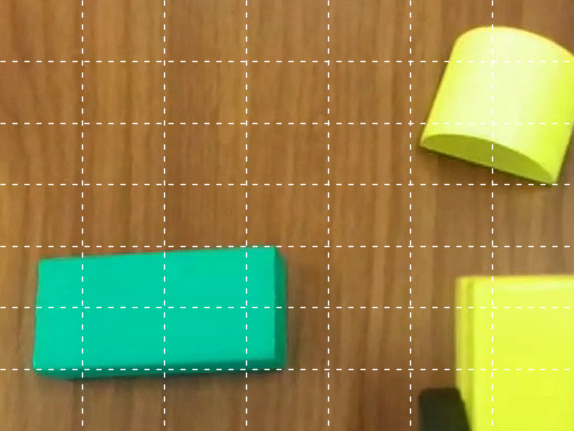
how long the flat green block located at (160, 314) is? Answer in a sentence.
The longest side of the flat green block located at (160, 314) is approximately 6.1 cm.
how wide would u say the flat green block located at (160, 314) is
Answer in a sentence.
Edge to edge, the flat green block located at (160, 314) spans 3.0 cm.
